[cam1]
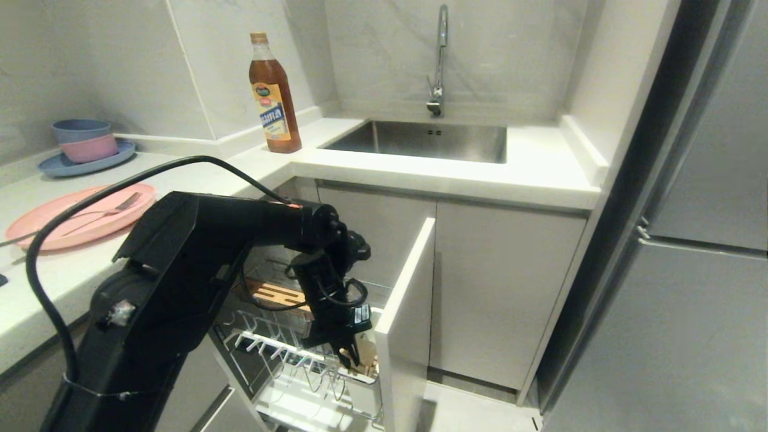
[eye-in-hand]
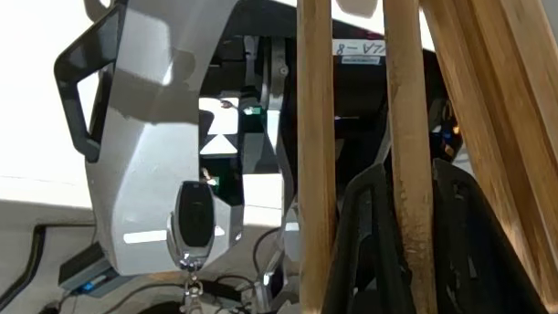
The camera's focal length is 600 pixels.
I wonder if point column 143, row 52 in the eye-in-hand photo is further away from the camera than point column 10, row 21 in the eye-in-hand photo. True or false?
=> false
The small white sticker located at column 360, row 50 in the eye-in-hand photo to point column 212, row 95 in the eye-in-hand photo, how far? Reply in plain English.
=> Straight line: 6.5 in.
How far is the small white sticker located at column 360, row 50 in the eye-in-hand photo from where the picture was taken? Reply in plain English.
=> I'd estimate 23.3 in.
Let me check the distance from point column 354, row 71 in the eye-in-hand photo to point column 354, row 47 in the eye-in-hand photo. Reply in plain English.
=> Looks like 2.9 in.
